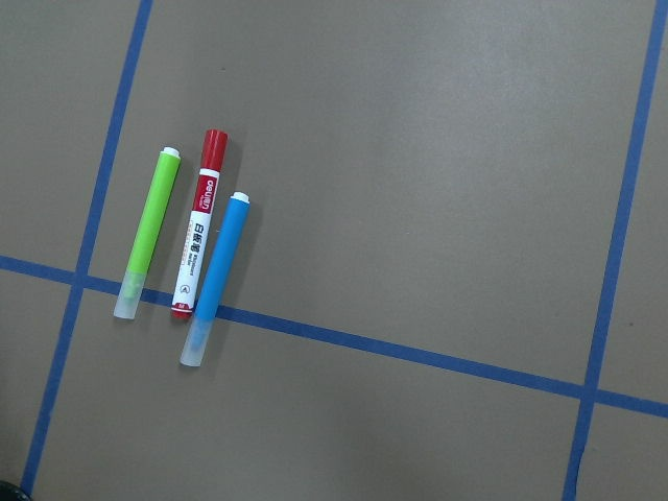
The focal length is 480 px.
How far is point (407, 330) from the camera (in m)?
0.362
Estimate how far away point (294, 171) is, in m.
0.374
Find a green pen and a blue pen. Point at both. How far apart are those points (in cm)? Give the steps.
Green pen: pixel (168, 161), depth ≈ 36.7 cm
Blue pen: pixel (237, 206), depth ≈ 36.0 cm
Difference across the image ≈ 6.4 cm
Depth difference = 36.7 − 36.0 = 0.7 cm
Straight-line distance = √(difference across the image² + depth difference²) = √(6.4² + 0.7²) = 6.4 cm
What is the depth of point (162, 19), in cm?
38.6
